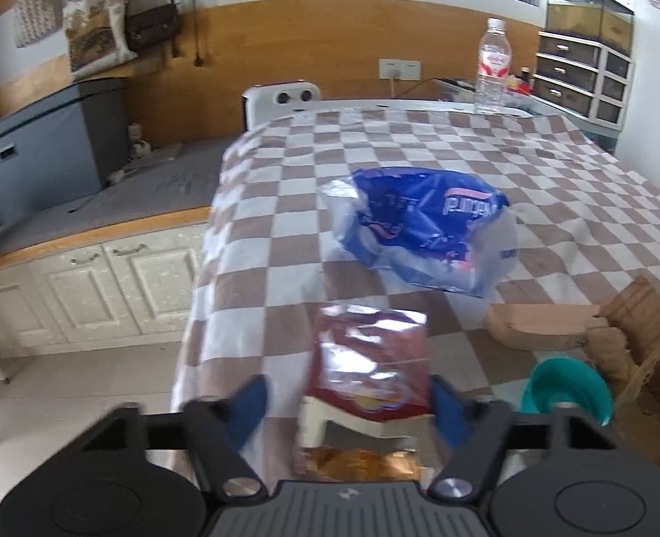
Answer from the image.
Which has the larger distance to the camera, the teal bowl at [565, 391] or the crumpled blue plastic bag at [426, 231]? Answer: The crumpled blue plastic bag, I'd say.
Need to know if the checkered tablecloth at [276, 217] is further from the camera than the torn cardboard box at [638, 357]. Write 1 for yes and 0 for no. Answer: 1
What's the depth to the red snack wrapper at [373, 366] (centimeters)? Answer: 12.9 centimeters or so.
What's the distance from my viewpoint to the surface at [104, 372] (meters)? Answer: Roughly 1.065 meters.
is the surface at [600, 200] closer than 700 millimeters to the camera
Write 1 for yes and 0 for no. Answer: 1
